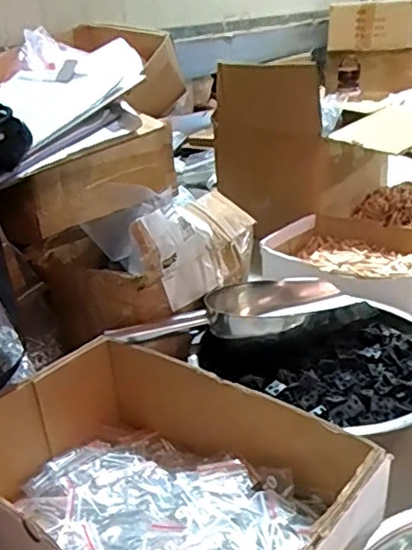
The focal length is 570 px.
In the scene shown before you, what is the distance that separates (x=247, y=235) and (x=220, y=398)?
249mm

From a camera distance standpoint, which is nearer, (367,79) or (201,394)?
(201,394)

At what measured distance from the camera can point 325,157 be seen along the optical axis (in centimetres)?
89.4

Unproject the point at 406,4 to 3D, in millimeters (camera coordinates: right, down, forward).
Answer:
(507, -684, 1514)

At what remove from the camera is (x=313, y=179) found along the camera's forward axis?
90.0 cm

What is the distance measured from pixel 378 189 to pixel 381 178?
0.213 ft

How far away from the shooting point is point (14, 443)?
0.46 m

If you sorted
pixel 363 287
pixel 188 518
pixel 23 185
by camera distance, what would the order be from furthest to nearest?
1. pixel 363 287
2. pixel 23 185
3. pixel 188 518

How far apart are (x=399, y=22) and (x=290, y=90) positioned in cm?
89.9

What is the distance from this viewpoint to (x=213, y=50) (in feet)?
4.22

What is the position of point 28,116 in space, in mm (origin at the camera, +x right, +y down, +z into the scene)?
(-231, -204, 734)

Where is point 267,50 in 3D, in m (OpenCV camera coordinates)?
(0.159, -0.581, 1.523)

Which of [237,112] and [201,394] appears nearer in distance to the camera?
[201,394]

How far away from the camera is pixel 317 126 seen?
2.840ft

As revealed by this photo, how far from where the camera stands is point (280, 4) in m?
1.49

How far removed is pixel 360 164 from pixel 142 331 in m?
0.61

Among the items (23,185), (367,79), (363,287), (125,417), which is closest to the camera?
(125,417)

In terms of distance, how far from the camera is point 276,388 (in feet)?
1.65

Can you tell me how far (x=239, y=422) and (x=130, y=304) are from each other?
0.18m

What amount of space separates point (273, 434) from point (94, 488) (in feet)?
0.53

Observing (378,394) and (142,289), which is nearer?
(378,394)

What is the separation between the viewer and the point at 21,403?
1.547ft

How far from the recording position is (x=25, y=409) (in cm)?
47.3
